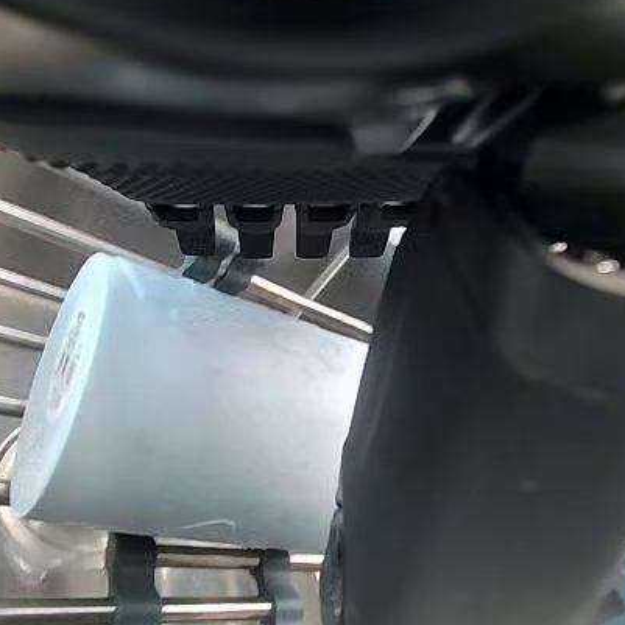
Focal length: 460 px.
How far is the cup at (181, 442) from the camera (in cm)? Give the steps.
Real size: about 6.2 cm
Endpoints: (163, 534), (213, 293)
Apparent size = sqrt((213 - 163)^2 + (534 - 293)^2) = 246 px
Depth = focal length * real size / apparent size = 460 * 6.2 / 246 = 11.6 cm
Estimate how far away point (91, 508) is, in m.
0.107
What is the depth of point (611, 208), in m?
0.047
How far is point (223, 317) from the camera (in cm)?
11.5
